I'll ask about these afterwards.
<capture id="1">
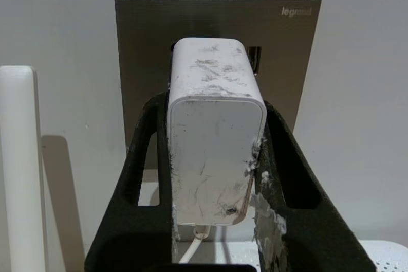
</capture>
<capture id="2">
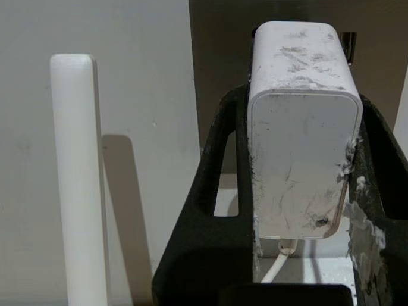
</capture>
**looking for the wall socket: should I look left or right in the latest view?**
right

